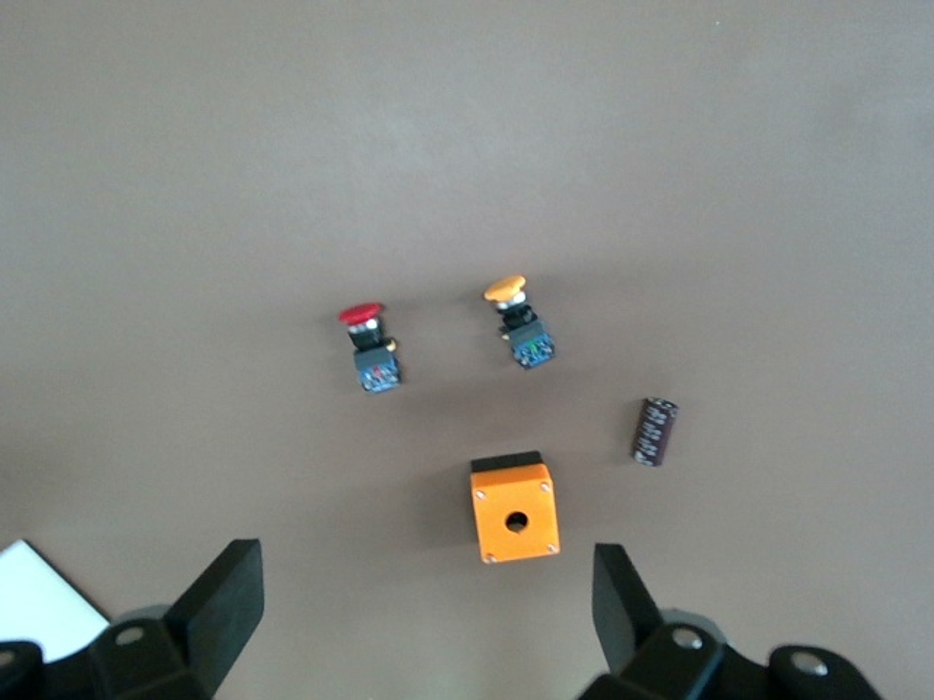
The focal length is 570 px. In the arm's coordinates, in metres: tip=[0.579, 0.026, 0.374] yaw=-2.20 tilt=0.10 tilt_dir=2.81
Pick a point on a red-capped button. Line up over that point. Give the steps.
Red-capped button: pixel (358, 314)
Spot straight below the gripper: (443, 332)
Gap right in the image ≈ -0.074 m
Gap up in the image ≈ 0.022 m
Image right, in the arm's axes = (cos(yaw), sin(yaw)) = (cos(-2.20), sin(-2.20)) = (-0.589, -0.808)
Image up, in the arm's axes = (-sin(yaw), cos(yaw)) = (0.808, -0.589)
Move = gap right × image right + gap up × image up = -0.074 × (-0.589, -0.808) + 0.022 × (0.808, -0.589) = (0.061, 0.047) m
New position = tip + move = (0.579, 0.026) + (0.061, 0.047) = (0.640, 0.073) m
Distance to move = √(0.061² + 0.047²) = 0.077 m
Already lined up (within 0.02 m)? 0.077 ≥ 0.02, so no
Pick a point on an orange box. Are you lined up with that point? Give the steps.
Orange box: pixel (511, 484)
Spot straight below the gripper: (443, 332)
Gap right in the image ≈ 0.059 m
Gap up in the image ≈ -0.130 m
Image right, in the arm's axes = (cos(yaw), sin(yaw)) = (cos(-2.20), sin(-2.20)) = (-0.589, -0.808)
Image up, in the arm's axes = (-sin(yaw), cos(yaw)) = (0.808, -0.589)
Move = gap right × image right + gap up × image up = 0.059 × (-0.589, -0.808) + (-0.130) × (0.808, -0.589) = (-0.140, 0.029) m
New position = tip + move = (0.579, 0.026) + (-0.140, 0.029) = (0.439, 0.055) m
Distance to move = √((-0.140)² + 0.029²) = 0.143 m
Lined up (within 0.02 m)? 0.143 ≥ 0.02, so no
